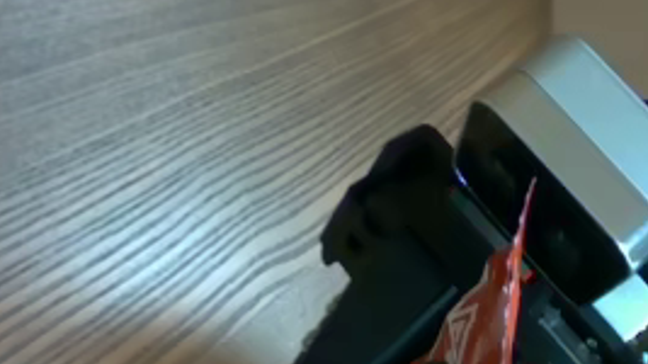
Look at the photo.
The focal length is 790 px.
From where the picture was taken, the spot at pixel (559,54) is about 13.8 cm away.
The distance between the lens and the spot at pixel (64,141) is 36.7 cm.
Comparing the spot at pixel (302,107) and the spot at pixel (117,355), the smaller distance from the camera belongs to the spot at pixel (117,355).
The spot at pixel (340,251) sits 23.7 cm from the camera.
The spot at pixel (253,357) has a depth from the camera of 50.6 cm.
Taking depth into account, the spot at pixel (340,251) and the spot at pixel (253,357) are 28.6 cm apart.
